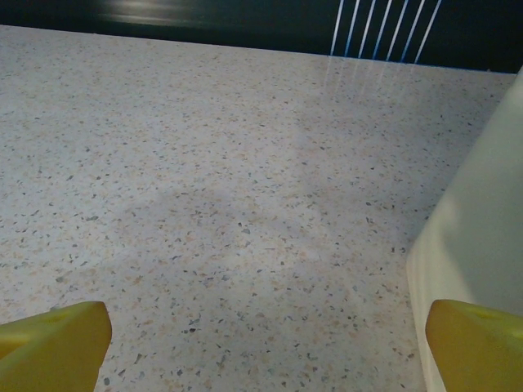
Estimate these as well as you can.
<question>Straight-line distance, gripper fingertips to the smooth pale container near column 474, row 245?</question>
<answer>102 millimeters</answer>
